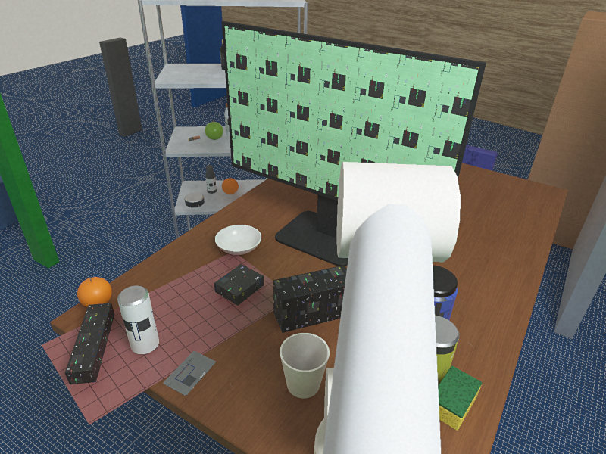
What's farther from the viewpoint: the monitor seen at (x=339, y=115) or the can seen at (x=139, y=319)?
Answer: the monitor
What's farther from the viewpoint: the spot at (x=513, y=402) or the box seen at (x=238, y=284)?
Answer: the spot at (x=513, y=402)
What's farther from the viewpoint: the spot at (x=280, y=419) or the spot at (x=329, y=132)?
Answer: the spot at (x=329, y=132)
